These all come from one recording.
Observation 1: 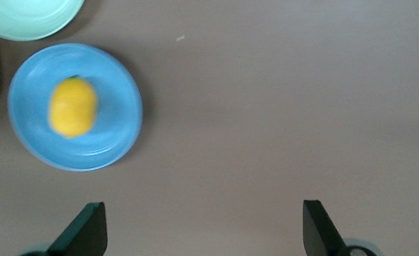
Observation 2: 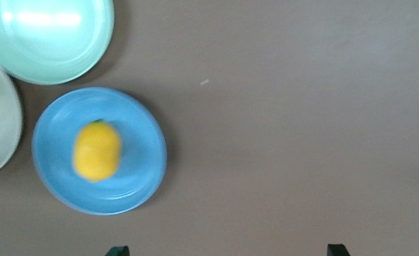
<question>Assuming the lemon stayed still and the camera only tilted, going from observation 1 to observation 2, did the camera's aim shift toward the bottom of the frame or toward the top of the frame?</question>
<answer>toward the top of the frame</answer>
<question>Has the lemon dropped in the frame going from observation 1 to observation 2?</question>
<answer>yes</answer>
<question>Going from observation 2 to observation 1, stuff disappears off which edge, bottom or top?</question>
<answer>top</answer>
